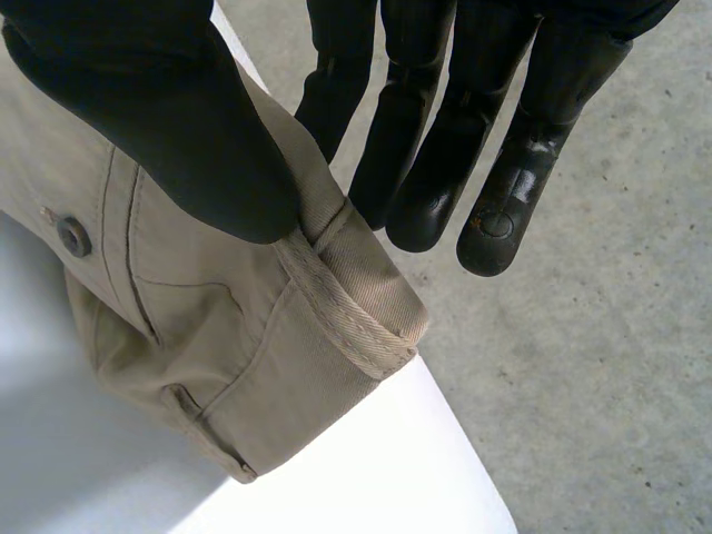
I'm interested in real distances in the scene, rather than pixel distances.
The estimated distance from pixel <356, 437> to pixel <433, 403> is 27 cm.
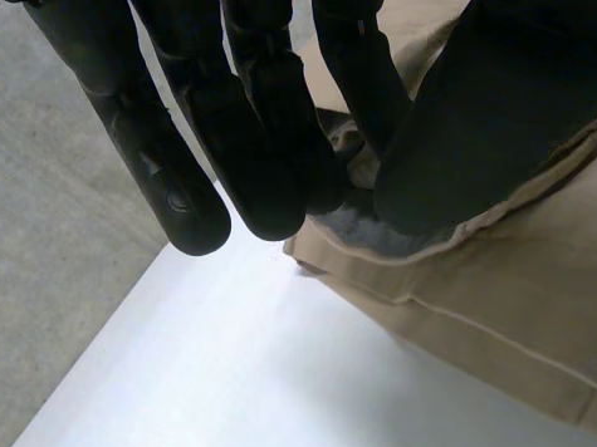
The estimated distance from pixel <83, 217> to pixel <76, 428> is 27 cm.
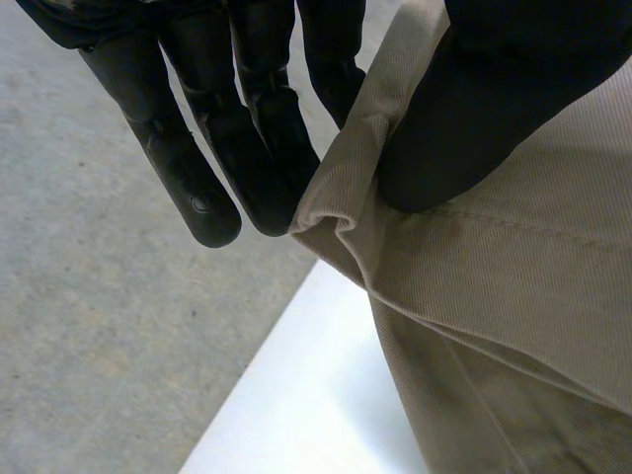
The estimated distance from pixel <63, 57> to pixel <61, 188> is 16 cm.
